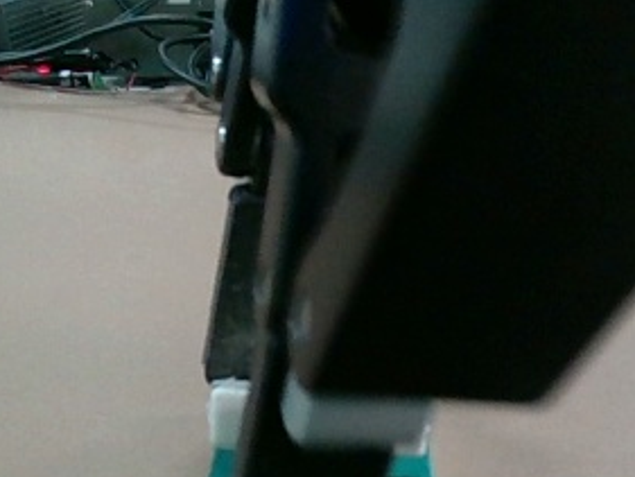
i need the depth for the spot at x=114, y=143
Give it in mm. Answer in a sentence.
In camera coordinates, the spot at x=114, y=143 has a depth of 509 mm.
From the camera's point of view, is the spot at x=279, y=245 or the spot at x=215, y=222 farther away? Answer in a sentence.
Comparing the spot at x=279, y=245 and the spot at x=215, y=222, the more distant object is the spot at x=215, y=222.
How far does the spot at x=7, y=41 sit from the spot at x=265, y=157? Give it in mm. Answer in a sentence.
Taking depth into account, the spot at x=265, y=157 and the spot at x=7, y=41 are 580 mm apart.
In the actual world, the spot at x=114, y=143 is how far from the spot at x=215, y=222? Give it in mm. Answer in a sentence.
The direct distance between the spot at x=114, y=143 and the spot at x=215, y=222 works out to 150 mm.
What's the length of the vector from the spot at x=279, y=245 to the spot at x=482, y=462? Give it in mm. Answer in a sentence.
Going straight from the spot at x=279, y=245 to the spot at x=482, y=462 covers 124 mm.
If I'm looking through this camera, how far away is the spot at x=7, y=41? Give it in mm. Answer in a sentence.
Looking through the camera, the spot at x=7, y=41 is about 684 mm away.
